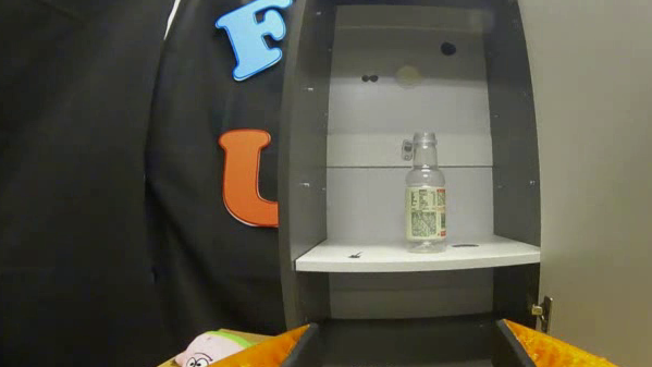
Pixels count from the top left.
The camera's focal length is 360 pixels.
distance camera to the surface at (x=332, y=20): 665 millimeters
closest between the surface at (x=365, y=281) and the surface at (x=198, y=274): The surface at (x=365, y=281)
measured depth of the surface at (x=284, y=274): 411 millimeters
the surface at (x=155, y=328) z-depth: 863 millimeters
estimated depth of the surface at (x=648, y=266): 178 millimeters
viewer distance to the surface at (x=445, y=90): 668 millimeters
